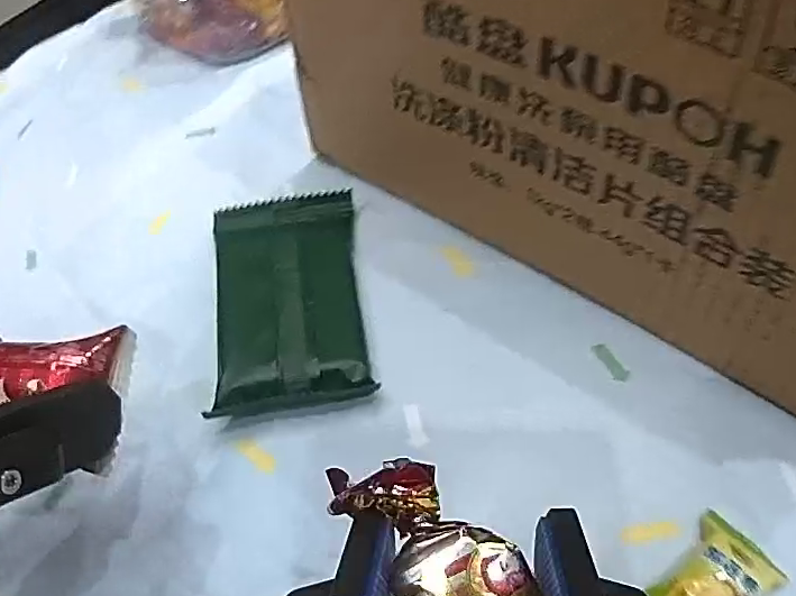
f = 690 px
### Were the photo printed and hung upside down on a wall, which of the green packet located at (287, 302) or the foil-wrapped candy located at (463, 586) would be seen nearer the floor?
The green packet

### If the robot exchanged the positions of the foil-wrapped candy located at (463, 586) and the green packet located at (287, 302), would the foil-wrapped candy located at (463, 586) appear on the left or right of the green packet located at (287, 302)?
Left

